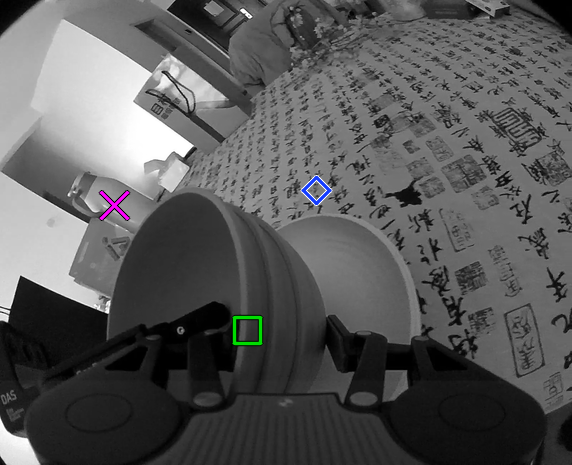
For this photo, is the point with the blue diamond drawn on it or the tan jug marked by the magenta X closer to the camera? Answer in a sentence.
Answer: Out of the point with the blue diamond drawn on it and the tan jug marked by the magenta X, closest to the camera is the point with the blue diamond drawn on it.
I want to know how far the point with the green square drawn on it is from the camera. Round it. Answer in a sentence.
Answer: Along the camera's viewing axis, the point with the green square drawn on it is 8 centimeters out.
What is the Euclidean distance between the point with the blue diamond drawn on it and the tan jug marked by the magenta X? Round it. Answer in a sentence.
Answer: From the point with the blue diamond drawn on it to the tan jug marked by the magenta X it is 71 centimeters.
